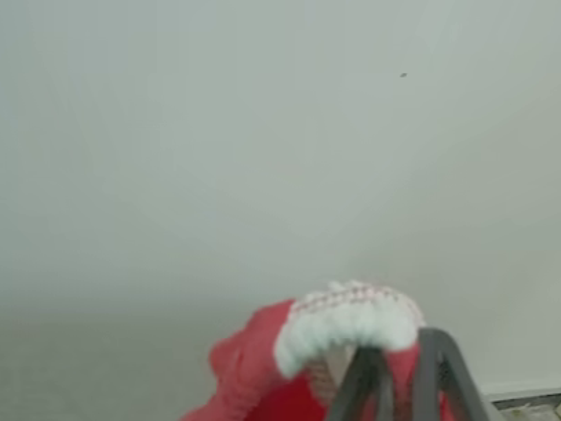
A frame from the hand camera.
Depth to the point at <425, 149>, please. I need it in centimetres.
72.9 centimetres, roughly.

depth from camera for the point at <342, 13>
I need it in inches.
It's about 23.4 inches away.

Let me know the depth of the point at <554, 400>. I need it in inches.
Close to 51.2 inches.

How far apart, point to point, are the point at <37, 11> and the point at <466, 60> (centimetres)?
Roughly 39.2 centimetres in a straight line.

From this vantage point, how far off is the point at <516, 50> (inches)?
The camera is 27.7 inches from the point at <516, 50>.

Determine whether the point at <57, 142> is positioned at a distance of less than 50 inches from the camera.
yes

